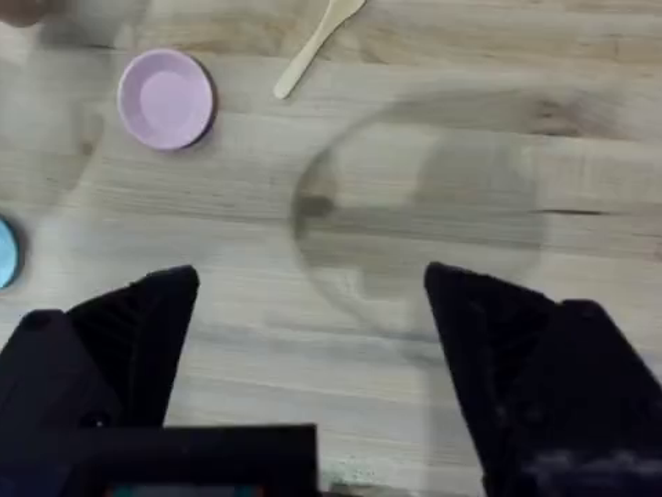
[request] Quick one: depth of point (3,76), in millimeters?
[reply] I'd say 414 mm.
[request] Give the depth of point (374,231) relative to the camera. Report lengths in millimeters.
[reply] Depth: 422 mm.
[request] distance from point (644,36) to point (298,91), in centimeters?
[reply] Approximately 26.2 cm.
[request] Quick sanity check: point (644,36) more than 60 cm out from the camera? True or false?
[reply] False.
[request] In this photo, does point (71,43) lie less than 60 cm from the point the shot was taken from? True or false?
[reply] True.
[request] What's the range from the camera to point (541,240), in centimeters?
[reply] The camera is 41.6 cm from point (541,240).
